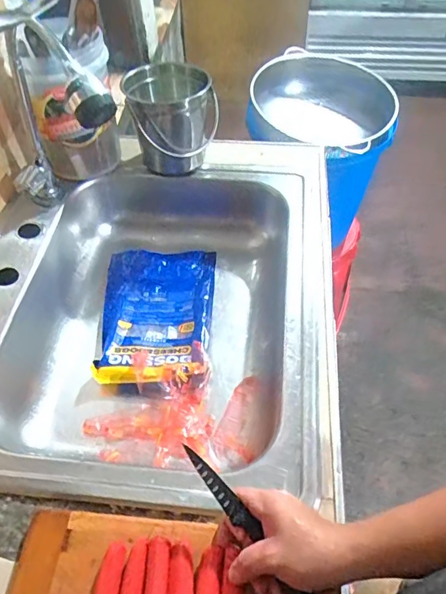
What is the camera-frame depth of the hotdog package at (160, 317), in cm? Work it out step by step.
Opposite edges: (153, 252), (153, 383)
Real size across the view ≈ 23.7 cm
Size in pixels = 383 − 252 = 131 px
Focal length ≈ 470 px
Depth = focal length × real size ÷ size in pixels = 470 × 23.7 ÷ 131 = 85.0 cm
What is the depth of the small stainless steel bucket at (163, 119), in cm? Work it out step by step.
Opposite edges: (169, 62), (169, 175)
Real size across the view ≈ 20.9 cm
Size in pixels = 175 − 62 = 113 px
Depth = focal length × real size ÷ size in pixels = 470 × 20.9 ÷ 113 = 86.9 cm
